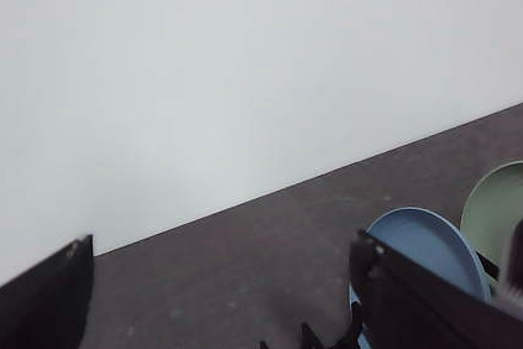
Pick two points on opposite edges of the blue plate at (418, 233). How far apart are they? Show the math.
Actual size ≈ 12.8 cm
Edge pixels: (386, 213), (485, 274)
Size in pixels = √((485 - 386)² + (274 - 213)²) = 116 px
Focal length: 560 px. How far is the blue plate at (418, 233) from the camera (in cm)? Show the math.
Distance = focal length · actual size / size in pixels = 560 · 12.8 / 116 = 61.8 cm
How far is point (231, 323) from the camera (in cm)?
75.5
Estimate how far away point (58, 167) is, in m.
0.88
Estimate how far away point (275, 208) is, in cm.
96.9
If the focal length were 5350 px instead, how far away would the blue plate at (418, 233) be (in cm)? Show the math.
Distance = focal length · actual size / size in pixels = 5350 · 12.8 / 116 = 590.3 cm
